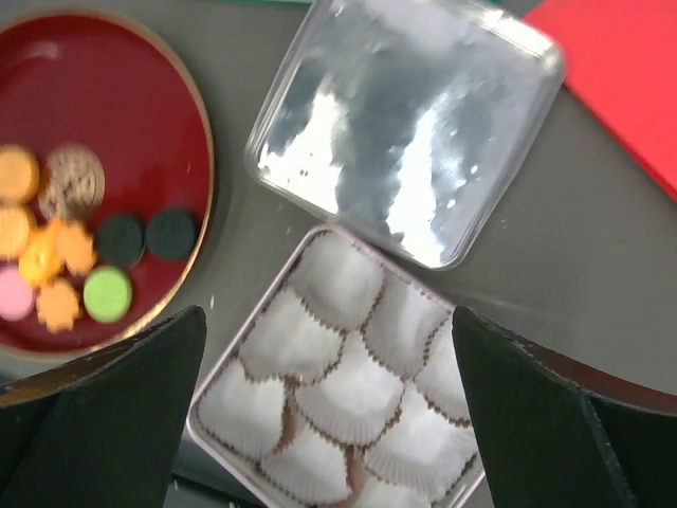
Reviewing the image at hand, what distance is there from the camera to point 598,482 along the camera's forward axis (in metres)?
0.069

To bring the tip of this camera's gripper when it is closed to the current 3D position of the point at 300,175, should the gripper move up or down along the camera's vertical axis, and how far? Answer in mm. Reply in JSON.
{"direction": "up", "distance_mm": 85}

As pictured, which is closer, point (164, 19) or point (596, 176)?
point (596, 176)

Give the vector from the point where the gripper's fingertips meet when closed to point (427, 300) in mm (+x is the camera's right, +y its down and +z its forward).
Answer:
(66, 10, 142)

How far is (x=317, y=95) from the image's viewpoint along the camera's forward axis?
320mm

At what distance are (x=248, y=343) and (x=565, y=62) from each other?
313mm

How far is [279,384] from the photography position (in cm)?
30.3

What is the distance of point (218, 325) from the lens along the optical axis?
1.140 ft

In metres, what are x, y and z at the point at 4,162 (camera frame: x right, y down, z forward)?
(-0.301, -0.086, 0.370)

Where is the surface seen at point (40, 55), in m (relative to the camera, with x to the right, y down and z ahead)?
(-0.278, -0.188, 0.382)

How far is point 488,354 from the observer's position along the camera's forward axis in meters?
0.116

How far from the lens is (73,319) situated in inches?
13.87

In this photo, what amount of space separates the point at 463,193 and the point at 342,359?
0.155 m

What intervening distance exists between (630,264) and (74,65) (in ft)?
1.631

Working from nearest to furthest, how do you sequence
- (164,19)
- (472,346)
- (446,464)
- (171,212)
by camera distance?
(472,346)
(446,464)
(171,212)
(164,19)

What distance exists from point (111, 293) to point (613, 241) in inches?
15.77

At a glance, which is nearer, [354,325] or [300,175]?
[354,325]

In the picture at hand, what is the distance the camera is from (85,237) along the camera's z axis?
1.141 ft

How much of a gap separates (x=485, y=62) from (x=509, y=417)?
0.284 metres

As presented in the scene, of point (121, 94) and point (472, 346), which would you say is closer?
point (472, 346)

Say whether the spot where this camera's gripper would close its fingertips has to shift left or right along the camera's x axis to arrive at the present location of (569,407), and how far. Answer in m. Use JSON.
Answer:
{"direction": "right", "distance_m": 0.047}

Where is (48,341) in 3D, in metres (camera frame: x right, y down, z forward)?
(-0.259, 0.075, 0.365)

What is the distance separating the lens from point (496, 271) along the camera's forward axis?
1.032 feet

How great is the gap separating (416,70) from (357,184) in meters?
0.096

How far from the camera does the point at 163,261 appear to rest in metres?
0.345

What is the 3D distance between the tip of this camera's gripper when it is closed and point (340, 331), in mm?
154

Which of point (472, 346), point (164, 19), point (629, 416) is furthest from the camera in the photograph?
point (164, 19)
